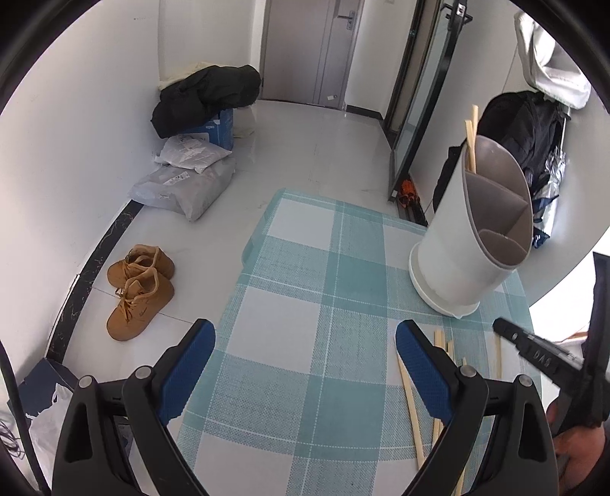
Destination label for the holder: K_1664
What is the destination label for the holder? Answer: The destination label for the holder is K_1664.
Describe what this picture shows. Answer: A gripper with blue pads reaches over a cloth-covered table with a pale holder and thin wooden sticks, while brown shoes and a pile of bags sit on the floor beyond.
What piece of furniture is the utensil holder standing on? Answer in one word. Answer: Table
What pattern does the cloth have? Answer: It has a checked pattern.
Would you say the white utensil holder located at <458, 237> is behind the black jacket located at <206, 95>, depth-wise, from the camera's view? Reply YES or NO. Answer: NO
